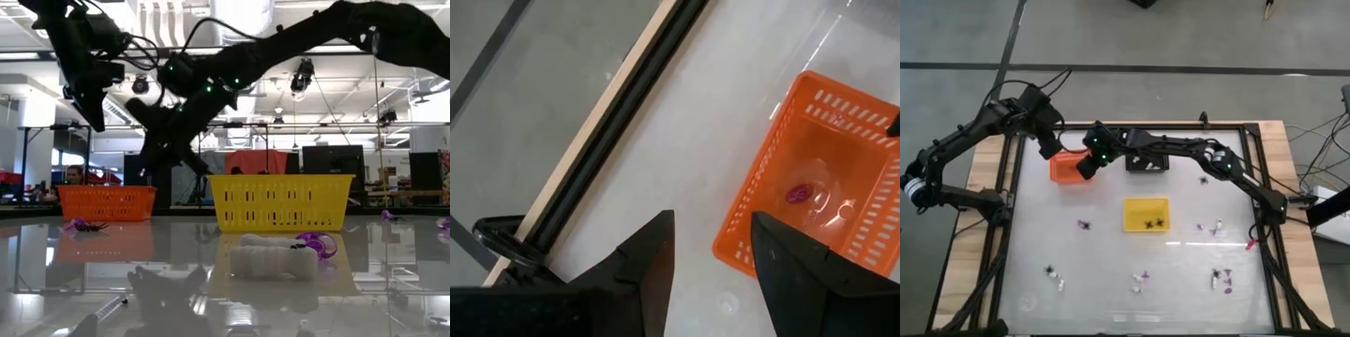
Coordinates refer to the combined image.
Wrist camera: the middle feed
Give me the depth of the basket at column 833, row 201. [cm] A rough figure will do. 26 centimetres.
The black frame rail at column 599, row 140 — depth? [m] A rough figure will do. 0.30 metres.
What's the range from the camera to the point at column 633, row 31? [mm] 1252 millimetres.
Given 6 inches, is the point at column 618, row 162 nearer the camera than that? Nope.
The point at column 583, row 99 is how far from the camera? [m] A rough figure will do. 1.27 metres.
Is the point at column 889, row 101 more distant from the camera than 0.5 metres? Nope.
